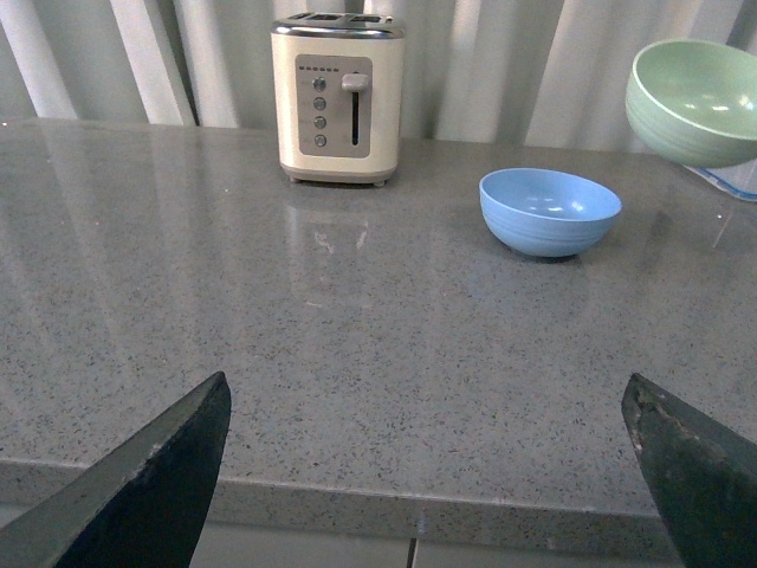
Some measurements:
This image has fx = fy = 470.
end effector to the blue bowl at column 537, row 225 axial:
0.306 meters.
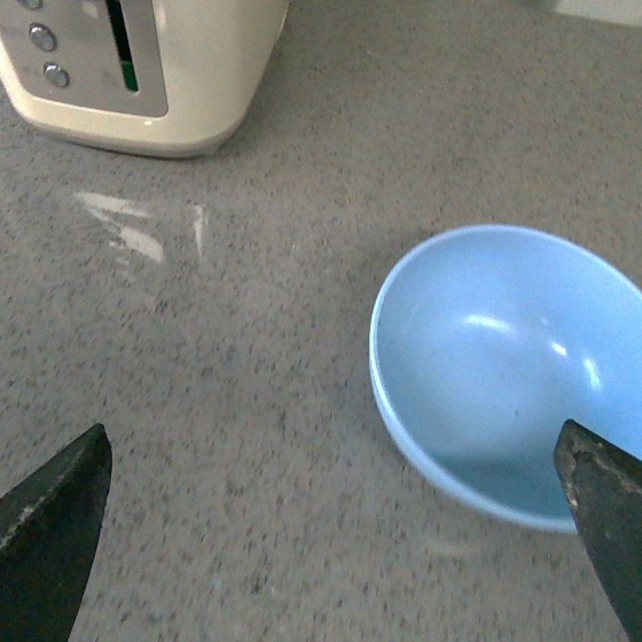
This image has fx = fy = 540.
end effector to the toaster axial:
0.214 meters.
